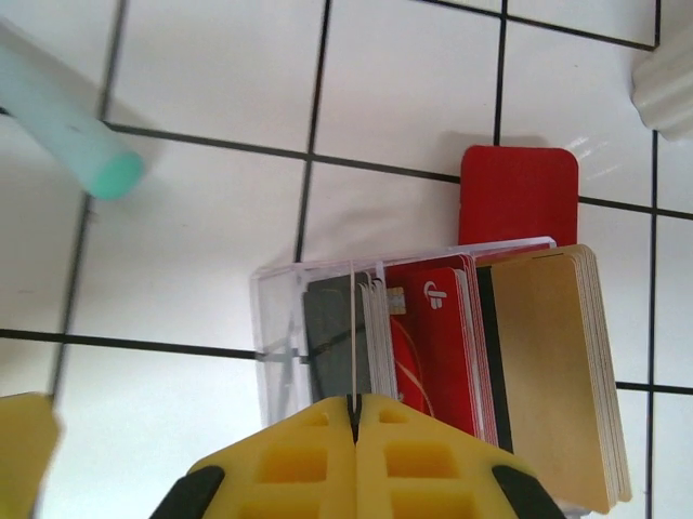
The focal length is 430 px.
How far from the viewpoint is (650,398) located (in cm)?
23.2

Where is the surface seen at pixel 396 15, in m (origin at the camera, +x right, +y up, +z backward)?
(0.027, 0.135, -0.230)

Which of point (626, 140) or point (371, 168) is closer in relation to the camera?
point (371, 168)

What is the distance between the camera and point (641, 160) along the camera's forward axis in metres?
0.246

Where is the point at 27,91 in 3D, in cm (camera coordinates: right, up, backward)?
(-13.8, 7.5, -18.4)

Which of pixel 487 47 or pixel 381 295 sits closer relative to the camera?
pixel 381 295

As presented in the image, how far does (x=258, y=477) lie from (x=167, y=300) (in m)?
0.152

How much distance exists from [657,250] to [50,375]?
1.046 feet

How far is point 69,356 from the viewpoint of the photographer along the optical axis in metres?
0.189

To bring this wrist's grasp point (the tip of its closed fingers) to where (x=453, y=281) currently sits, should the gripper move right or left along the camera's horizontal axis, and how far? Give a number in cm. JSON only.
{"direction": "right", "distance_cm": 3.7}

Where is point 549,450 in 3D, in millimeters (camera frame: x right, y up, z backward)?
(73, -67, -152)

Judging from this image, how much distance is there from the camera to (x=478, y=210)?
0.215m

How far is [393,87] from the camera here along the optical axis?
0.741 ft

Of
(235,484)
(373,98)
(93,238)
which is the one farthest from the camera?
(373,98)

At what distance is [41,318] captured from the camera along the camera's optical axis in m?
0.188

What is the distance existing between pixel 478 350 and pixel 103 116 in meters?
0.198

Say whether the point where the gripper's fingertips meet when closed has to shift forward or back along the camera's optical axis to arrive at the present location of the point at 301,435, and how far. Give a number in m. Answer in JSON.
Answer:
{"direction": "back", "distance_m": 0.020}

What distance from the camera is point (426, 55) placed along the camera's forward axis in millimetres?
231

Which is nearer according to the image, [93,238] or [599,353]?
[599,353]

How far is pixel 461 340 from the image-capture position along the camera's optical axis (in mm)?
154

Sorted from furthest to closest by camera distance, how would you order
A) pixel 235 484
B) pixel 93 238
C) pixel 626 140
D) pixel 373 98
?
1. pixel 626 140
2. pixel 373 98
3. pixel 93 238
4. pixel 235 484

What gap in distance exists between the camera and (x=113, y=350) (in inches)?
7.56

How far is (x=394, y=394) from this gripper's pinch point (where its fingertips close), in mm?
64

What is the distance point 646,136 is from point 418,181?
0.145 meters

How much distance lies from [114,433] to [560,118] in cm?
27.9

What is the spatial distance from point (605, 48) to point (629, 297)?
5.79 inches

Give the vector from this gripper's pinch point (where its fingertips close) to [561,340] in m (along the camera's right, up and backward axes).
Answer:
(0.073, 0.008, -0.055)
